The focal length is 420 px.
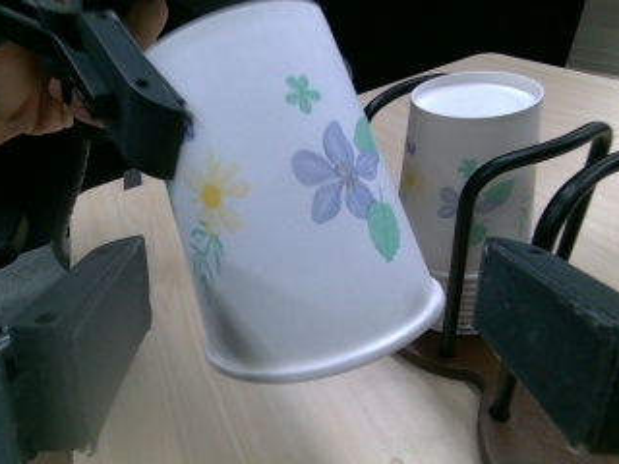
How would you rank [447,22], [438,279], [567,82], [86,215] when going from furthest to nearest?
[447,22] → [567,82] → [86,215] → [438,279]

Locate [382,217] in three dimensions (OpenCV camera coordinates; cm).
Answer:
(1.8, -0.4, 10.8)

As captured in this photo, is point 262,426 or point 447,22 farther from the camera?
point 447,22

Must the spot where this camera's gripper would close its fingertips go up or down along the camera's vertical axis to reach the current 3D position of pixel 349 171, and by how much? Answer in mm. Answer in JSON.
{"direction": "up", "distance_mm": 21}

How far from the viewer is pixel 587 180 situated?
140 mm

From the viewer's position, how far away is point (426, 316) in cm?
11.0

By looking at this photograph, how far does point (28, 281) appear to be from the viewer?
4.505 ft

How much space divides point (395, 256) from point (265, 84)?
0.174 ft

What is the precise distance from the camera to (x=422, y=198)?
0.660 feet

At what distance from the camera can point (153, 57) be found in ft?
0.325

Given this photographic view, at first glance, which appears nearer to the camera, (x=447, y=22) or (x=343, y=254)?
(x=343, y=254)

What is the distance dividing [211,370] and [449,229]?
159 millimetres

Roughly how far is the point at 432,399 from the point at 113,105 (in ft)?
0.669

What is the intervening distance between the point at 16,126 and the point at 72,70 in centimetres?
14.4

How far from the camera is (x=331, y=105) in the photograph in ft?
0.340

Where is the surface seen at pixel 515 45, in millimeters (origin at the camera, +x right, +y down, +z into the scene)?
(536, -488, 1140)

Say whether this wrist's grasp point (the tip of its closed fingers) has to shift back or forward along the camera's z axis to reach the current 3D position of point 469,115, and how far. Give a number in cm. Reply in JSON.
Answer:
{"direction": "forward", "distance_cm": 6.1}

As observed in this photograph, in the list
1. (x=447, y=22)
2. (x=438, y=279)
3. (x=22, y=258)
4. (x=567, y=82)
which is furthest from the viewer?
(x=22, y=258)

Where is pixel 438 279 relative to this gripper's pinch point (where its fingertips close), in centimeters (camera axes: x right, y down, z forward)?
(6.5, 1.7, 10.4)

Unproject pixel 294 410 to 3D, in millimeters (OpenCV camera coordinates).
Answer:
(-8, 96, 225)

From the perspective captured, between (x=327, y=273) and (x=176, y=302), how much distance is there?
0.228 m

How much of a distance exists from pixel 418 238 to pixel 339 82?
124 millimetres

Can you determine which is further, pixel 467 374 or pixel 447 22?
pixel 447 22

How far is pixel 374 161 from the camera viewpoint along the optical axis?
0.361 ft

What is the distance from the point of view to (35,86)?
193 millimetres

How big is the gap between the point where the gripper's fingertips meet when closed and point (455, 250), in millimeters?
93

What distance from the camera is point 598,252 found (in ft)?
0.952
